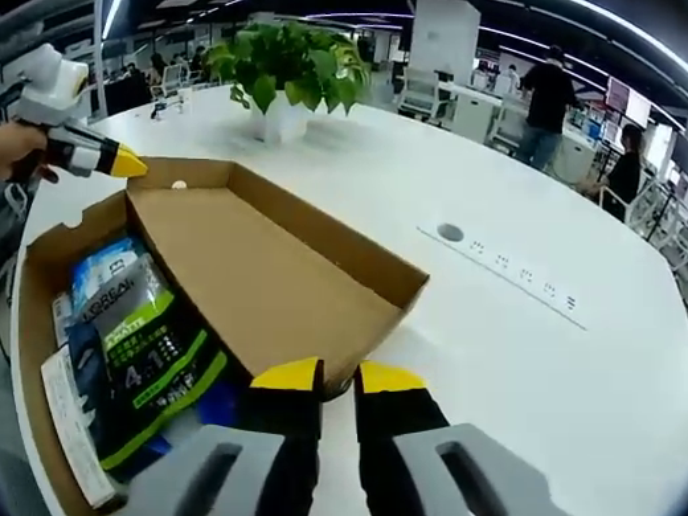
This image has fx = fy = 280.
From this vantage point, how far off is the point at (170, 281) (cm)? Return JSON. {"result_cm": 18}
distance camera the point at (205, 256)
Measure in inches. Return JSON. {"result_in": 8}
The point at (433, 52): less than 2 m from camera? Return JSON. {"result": false}
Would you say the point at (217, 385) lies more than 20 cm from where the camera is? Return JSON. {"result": false}
